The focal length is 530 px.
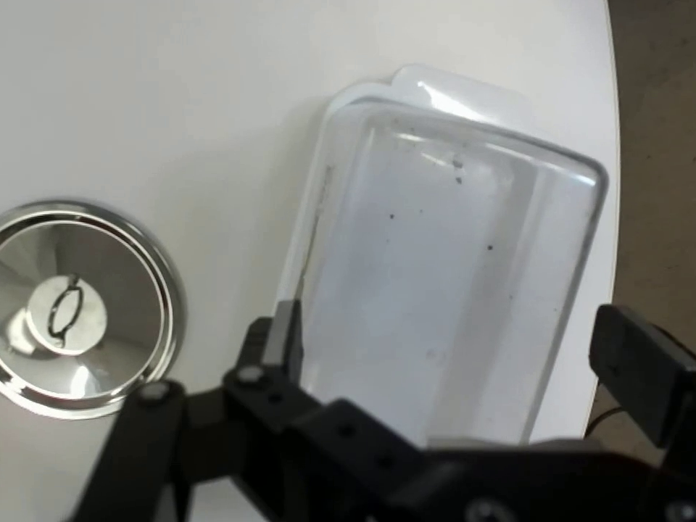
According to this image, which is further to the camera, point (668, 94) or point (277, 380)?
point (668, 94)

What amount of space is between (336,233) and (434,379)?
0.083m

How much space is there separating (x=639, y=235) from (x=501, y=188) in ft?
3.112

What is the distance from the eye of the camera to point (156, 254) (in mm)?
236

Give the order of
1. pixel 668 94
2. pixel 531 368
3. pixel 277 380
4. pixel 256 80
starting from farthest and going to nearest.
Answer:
pixel 668 94 > pixel 531 368 > pixel 256 80 > pixel 277 380

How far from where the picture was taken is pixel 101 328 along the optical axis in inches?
9.43

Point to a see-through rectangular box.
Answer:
[417,238]

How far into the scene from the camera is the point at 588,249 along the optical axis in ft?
0.770

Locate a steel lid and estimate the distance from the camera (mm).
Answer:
(69, 311), 238 mm

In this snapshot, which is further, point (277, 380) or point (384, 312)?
point (384, 312)

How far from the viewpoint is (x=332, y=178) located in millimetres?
230

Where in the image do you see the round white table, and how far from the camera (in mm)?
[206, 93], 226 mm

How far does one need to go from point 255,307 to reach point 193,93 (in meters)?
0.097

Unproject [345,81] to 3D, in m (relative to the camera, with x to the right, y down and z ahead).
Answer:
(-0.001, -0.076, 0.226)

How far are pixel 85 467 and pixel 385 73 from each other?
9.04 inches

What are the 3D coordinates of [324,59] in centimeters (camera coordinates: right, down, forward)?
(-1.0, -8.5, 22.4)

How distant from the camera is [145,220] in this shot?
23.4 cm

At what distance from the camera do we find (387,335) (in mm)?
244

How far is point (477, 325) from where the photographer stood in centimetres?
24.3

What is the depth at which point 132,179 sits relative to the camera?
9.10 inches
